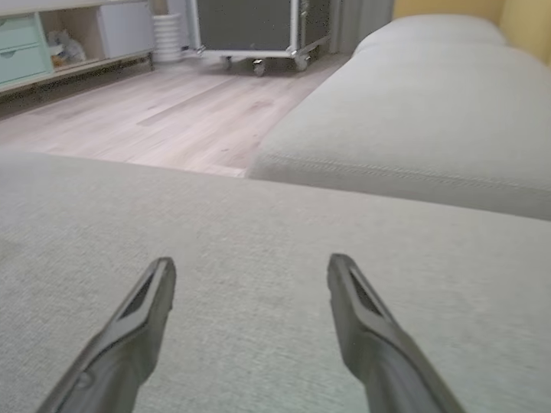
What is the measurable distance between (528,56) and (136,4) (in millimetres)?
2498

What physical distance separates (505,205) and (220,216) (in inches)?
14.74

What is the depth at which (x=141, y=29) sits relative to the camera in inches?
109.40

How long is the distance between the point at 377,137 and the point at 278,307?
41.1cm

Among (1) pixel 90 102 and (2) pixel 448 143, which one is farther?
(1) pixel 90 102

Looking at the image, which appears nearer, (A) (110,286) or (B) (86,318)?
(B) (86,318)

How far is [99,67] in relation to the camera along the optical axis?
3011 millimetres

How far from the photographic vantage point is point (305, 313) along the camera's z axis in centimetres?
21.2

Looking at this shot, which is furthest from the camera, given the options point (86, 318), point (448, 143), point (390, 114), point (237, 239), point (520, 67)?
point (520, 67)

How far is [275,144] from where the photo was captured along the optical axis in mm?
605

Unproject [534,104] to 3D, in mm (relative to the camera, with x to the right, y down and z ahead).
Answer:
(443, -174, 688)

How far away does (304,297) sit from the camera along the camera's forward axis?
0.22 metres

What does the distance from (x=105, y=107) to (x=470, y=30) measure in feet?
6.03

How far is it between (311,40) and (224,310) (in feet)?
9.44

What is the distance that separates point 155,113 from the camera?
198.5cm

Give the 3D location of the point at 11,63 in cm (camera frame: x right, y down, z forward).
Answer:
(-138.9, -76.1, 193.1)

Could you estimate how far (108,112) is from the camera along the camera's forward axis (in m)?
2.03

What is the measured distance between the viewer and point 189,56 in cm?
345.4

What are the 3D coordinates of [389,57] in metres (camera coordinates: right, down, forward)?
(0.300, -0.391, 1.056)

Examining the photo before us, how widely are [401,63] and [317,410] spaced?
0.97 meters

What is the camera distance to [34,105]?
2.18m

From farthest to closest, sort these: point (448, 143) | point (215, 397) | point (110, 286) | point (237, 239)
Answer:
point (448, 143) > point (237, 239) > point (110, 286) > point (215, 397)

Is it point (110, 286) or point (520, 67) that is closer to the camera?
point (110, 286)
